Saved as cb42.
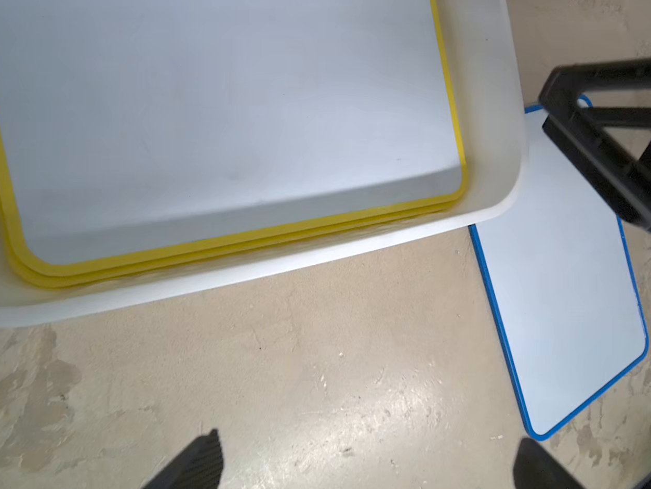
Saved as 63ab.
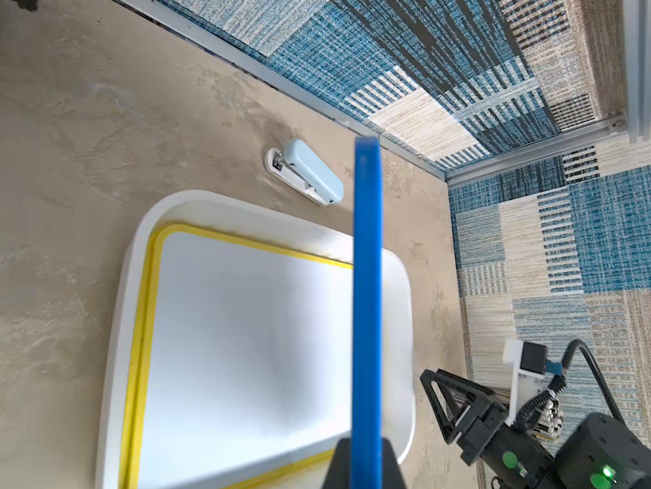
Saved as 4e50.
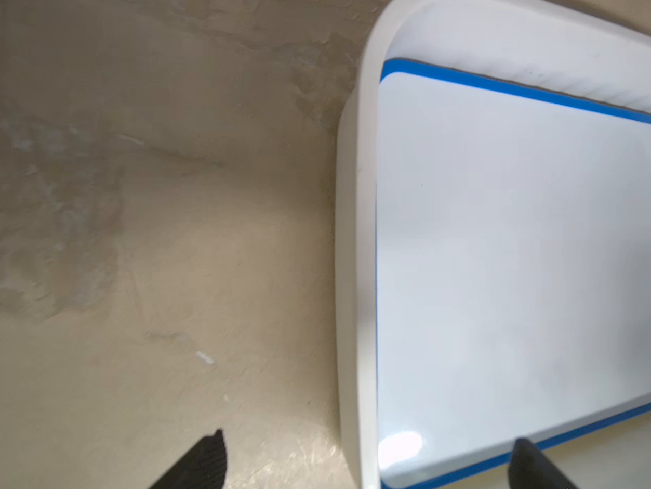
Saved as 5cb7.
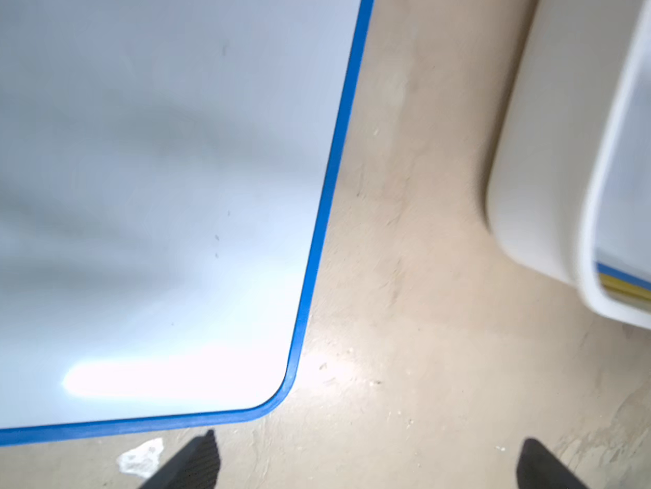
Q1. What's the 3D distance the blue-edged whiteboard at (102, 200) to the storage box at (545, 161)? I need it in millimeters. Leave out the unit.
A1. 182

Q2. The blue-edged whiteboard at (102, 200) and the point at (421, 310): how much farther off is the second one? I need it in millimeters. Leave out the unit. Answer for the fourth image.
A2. 66

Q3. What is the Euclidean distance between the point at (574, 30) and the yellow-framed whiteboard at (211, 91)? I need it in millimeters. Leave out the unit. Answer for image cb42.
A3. 386

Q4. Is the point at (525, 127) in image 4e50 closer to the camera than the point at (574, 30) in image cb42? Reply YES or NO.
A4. YES

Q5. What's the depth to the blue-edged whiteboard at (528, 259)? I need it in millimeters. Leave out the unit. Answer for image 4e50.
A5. 211

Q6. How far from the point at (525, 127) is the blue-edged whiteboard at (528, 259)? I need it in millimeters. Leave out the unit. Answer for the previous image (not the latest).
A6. 78

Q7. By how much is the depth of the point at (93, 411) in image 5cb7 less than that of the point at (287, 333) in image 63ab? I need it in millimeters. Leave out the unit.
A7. 257

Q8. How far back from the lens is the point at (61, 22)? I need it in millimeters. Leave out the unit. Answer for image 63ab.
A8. 306

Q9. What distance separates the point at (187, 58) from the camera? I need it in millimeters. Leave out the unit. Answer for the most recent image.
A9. 134

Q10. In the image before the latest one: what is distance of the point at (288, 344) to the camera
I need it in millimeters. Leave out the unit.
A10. 187

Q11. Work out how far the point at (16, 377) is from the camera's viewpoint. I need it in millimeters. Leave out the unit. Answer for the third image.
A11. 158

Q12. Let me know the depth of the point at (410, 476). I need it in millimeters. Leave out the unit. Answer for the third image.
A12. 194

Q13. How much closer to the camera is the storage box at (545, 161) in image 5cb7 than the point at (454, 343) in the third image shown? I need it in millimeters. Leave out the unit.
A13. 43

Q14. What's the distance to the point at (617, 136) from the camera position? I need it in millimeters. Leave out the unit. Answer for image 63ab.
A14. 629

